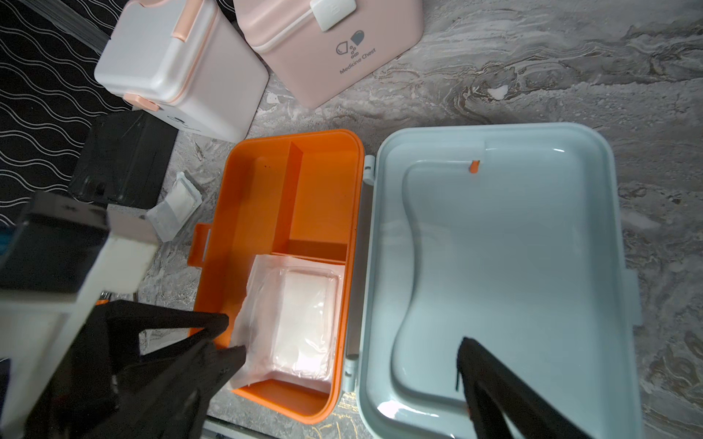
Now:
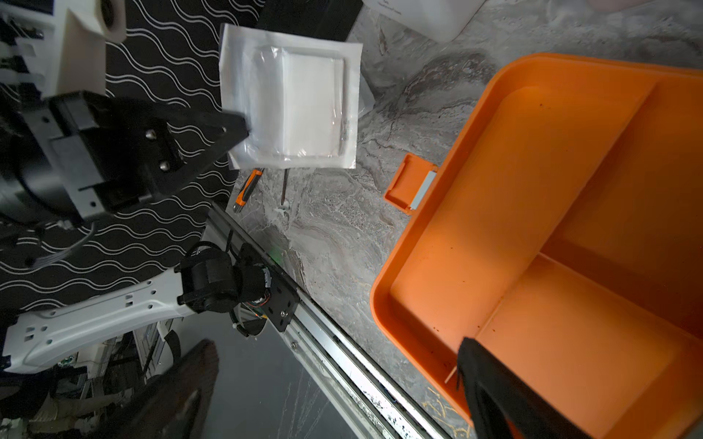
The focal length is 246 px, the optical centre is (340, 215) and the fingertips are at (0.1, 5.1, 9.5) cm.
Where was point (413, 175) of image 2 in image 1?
[202, 238]
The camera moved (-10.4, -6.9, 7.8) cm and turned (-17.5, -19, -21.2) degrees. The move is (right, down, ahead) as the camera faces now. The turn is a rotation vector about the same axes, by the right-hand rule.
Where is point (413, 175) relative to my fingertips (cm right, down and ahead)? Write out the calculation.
Match in image 1: (202, 238)
Lens distortion: small
Corrected for the turn = (202, 238) rotated by (17.5, 19, 21.2) degrees = (305, 131)
Disparity in x = 305 - 413 = -108 px
Pixels from centre = 305 - 340 = -35 px
Depth = (focal length * move right - pixels from centre * move ahead) / disparity = (246 * (-10.4) - (-35) * 7.8) / (-108) = (-2558.4 - (-273)) / (-108) = -2285.4 / (-108) = 21.2 cm
Right of the camera ≈ 6.3 cm
Down from the camera ≈ -3.2 cm
From the fingertips = (right, down, depth) - fingertips = (6.3, -3.2, 21.2) - (0.1, 5.1, 9.5) = (6.2, -8.3, 11.7) cm
If I closed now, would that point be between the fingertips? no
